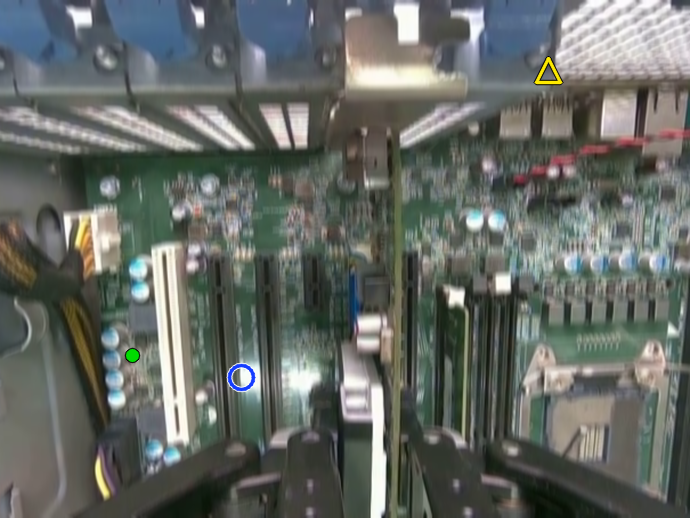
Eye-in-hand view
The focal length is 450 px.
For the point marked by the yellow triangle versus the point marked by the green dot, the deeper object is the point marked by the green dot.
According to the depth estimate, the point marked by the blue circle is 20.2 cm from the camera.
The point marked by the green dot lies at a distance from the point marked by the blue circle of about 4.9 cm.
